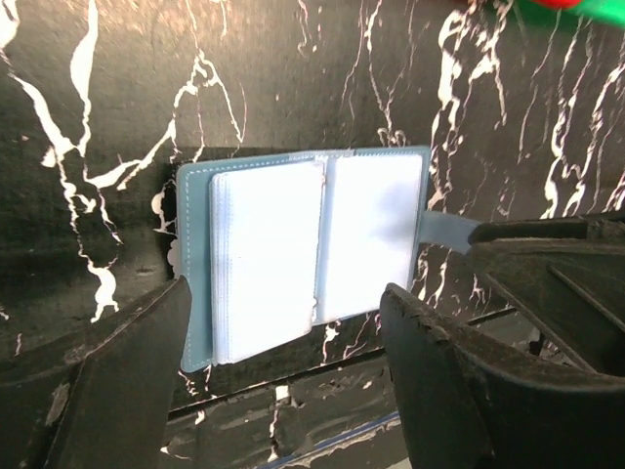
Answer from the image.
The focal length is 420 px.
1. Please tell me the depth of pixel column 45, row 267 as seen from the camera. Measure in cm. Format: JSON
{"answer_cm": 16.5}
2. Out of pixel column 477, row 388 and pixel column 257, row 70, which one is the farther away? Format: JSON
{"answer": "pixel column 257, row 70"}
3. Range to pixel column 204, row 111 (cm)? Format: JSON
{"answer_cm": 18.1}
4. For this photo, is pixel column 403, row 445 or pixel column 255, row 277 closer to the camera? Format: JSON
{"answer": "pixel column 255, row 277"}
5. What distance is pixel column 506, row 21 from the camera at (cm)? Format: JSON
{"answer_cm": 26.4}
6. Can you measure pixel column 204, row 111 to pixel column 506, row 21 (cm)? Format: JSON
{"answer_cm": 20.1}
